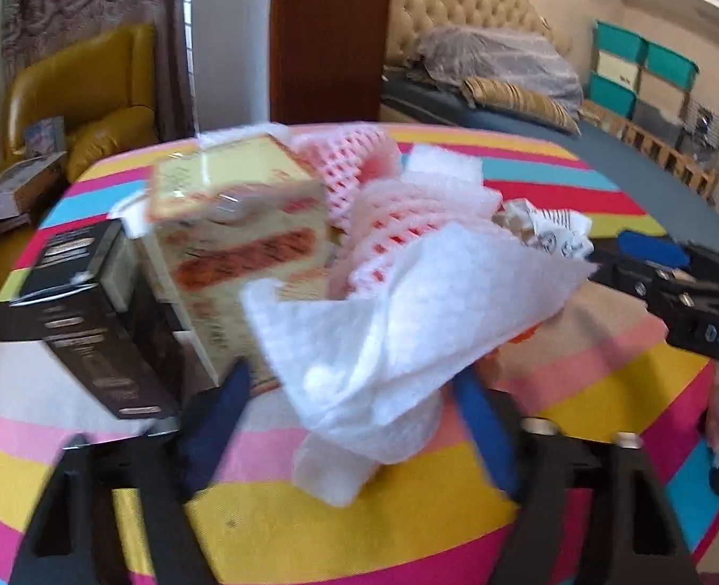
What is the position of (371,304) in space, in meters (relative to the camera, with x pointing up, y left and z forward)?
(-0.003, -0.003, 0.075)

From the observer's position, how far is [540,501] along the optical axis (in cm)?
4.8

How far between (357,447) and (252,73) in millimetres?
1226

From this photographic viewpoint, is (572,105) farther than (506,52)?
Yes

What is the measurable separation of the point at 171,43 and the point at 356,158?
5.340 ft

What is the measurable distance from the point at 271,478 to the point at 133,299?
0.086 meters

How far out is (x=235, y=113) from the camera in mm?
1258

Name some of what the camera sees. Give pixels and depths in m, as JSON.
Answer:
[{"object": "glossy black carton", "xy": [88, 310], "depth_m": 0.072}, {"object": "white paper towel", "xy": [405, 321], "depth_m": 0.075}, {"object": "table", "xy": [331, 527], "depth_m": 0.101}]

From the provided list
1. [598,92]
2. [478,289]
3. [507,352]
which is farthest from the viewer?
[598,92]

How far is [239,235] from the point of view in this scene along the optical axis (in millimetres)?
82

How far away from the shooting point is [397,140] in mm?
370

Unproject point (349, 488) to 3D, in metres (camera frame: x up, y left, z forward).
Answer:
(-0.074, 0.003, 0.108)

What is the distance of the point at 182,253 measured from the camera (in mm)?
74

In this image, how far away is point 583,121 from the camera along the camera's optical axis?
68.02 inches

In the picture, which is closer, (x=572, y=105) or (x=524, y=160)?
(x=524, y=160)

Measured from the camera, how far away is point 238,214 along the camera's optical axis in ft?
0.248

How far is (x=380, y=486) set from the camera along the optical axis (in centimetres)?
11.4

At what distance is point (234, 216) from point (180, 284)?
26 millimetres
